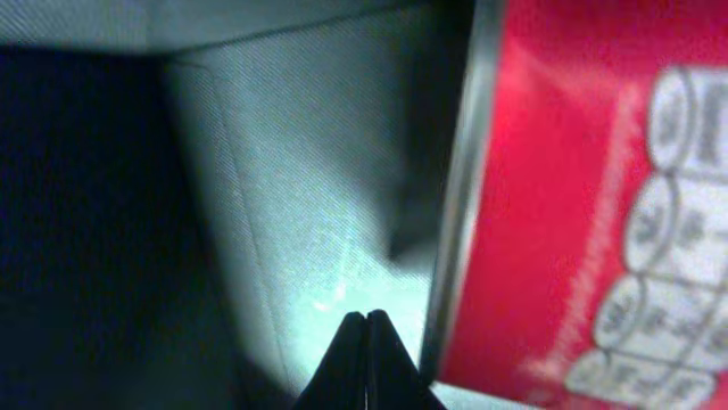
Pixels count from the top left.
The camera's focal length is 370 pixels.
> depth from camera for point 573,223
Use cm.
The camera is separated from point 573,223 by 7.0 centimeters.
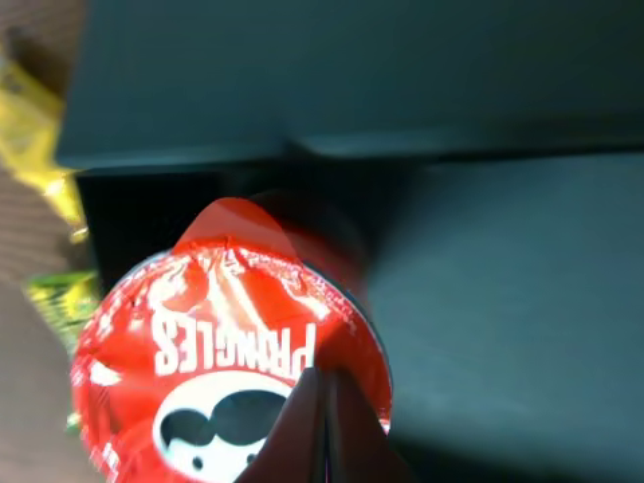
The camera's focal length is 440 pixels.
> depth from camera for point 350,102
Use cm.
The camera is separated from point 350,102 by 9.6 centimeters.
